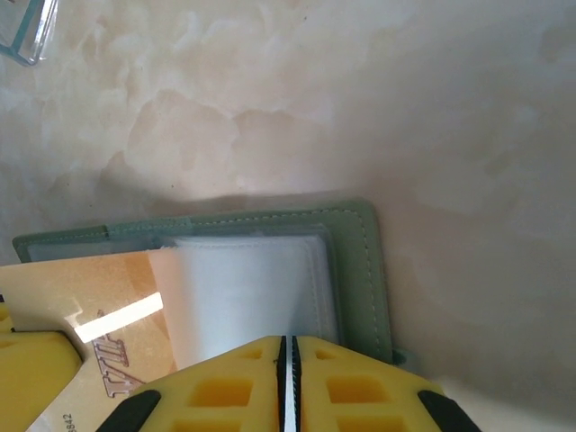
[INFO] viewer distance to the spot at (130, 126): 5 inches.
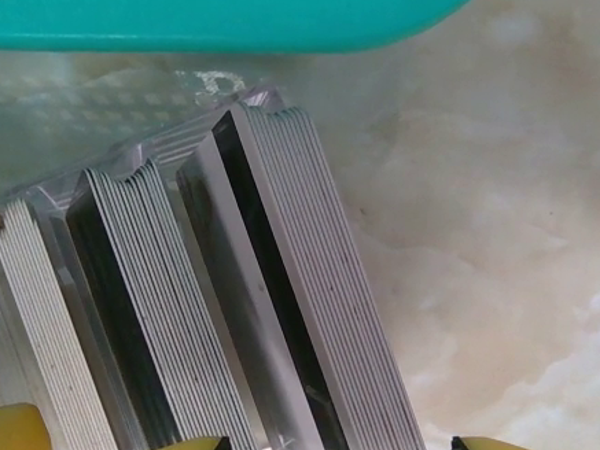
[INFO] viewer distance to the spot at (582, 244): 7 inches.
